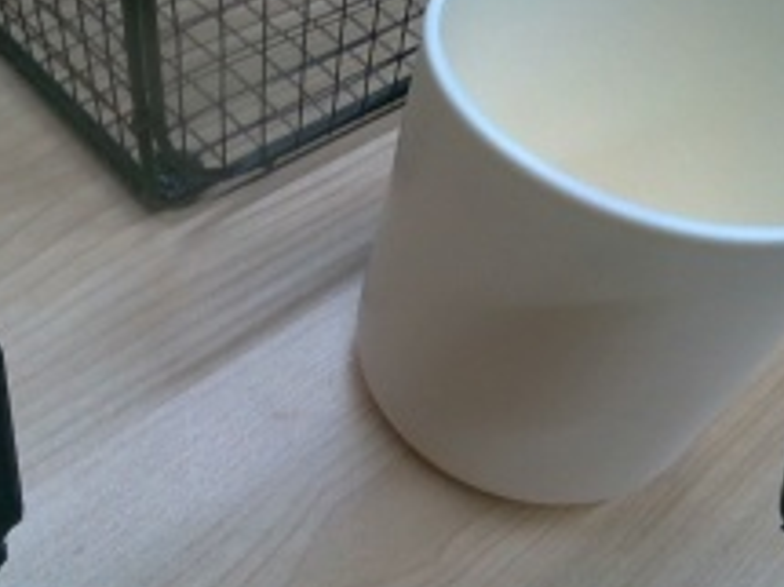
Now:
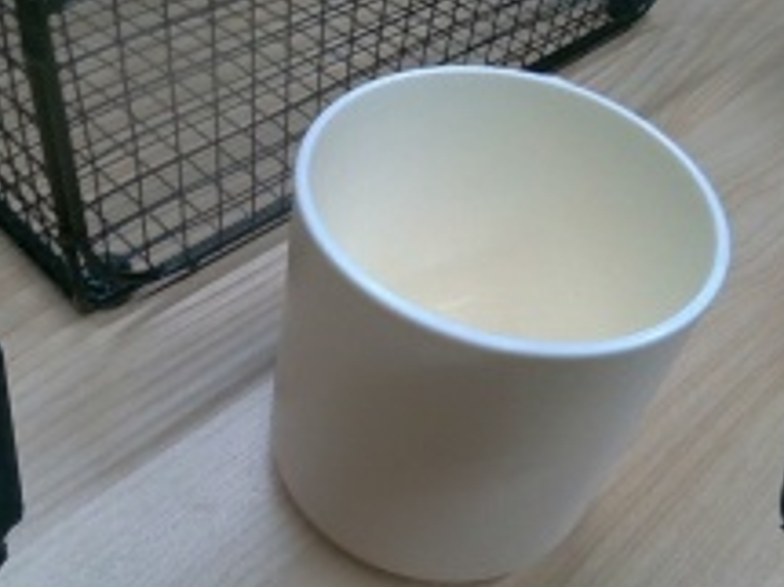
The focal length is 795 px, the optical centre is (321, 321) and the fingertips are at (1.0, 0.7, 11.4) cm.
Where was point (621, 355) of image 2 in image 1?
out of view
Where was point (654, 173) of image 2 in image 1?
out of view
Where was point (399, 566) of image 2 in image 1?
[493, 486]
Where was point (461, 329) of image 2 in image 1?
[623, 205]
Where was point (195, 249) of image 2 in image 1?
[271, 148]
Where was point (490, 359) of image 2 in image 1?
[652, 241]
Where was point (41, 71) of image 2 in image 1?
out of view
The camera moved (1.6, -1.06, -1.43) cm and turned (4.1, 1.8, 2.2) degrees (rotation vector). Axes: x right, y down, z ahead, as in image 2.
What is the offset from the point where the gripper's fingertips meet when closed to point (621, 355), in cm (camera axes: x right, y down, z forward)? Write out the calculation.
Match in image 1: out of view, so can't triangulate
Estimated depth ≈ 12.6 cm
Right of the camera = (x - centre x) × depth / focal length = (621 - 321) × 12.6 / 795 = 4.8 cm
Down from the camera = (y - centre y) × depth / focal length = (355 - 321) × 12.6 / 795 = 0.5 cm
Offset = (right, down, depth) - fingertips = (4.8, 0.5, 12.6) - (1.0, 0.7, 11.4) = (3.8, -0.2, 1.2) cm
If I closed now, would that point be between the fingertips? maybe
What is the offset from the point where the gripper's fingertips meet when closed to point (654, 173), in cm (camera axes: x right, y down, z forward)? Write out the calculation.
Match in image 1: out of view, so can't triangulate
Estimated depth ≈ 16.4 cm
Right of the camera = (x - centre x) × depth / focal length = (654 - 321) × 16.4 / 795 = 6.9 cm
Down from the camera = (y - centre y) × depth / focal length = (173 - 321) × 16.4 / 795 = -3.1 cm
Offset = (right, down, depth) - fingertips = (6.9, -3.1, 16.4) - (1.0, 0.7, 11.4) = (5.9, -3.8, 5.0) cm
If I closed now, would that point be between the fingertips? no
